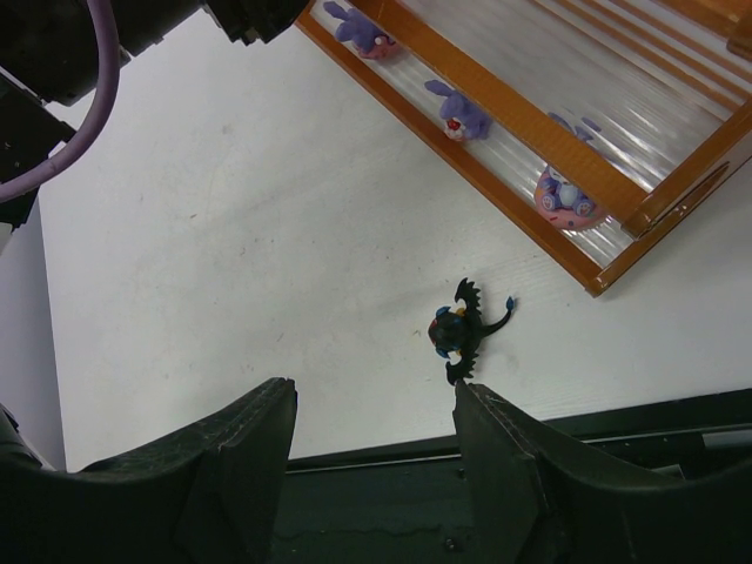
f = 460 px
Is the black toy at pixel column 458, row 331 left or right of the gripper, and by how much? Round it. Answer in a sentence.
Answer: The side offset from the fingertips to the black toy at pixel column 458, row 331 works out to 0.08 m to the right.
Lateral offset, tool tip to the purple toy at pixel column 468, row 122? Round it. Answer in a sentence.
Answer: Laterally, the purple toy at pixel column 468, row 122 lies away from the gripper tips by 0.09 m to the right.
How far must you still advance to be level with the purple toy at pixel column 468, row 122? Round it. Answer in a sentence.
Answer: Measured along the approach axis, the fingertips are short of the purple toy at pixel column 468, row 122 by 0.30 m.
By how much should the gripper move forward to bring its tips level with the black toy at pixel column 458, row 331? Round it. Answer in a sentence.
Answer: Moving straight along its axis, the tool tip reaches the level of the black toy at pixel column 458, row 331 after 0.15 m.
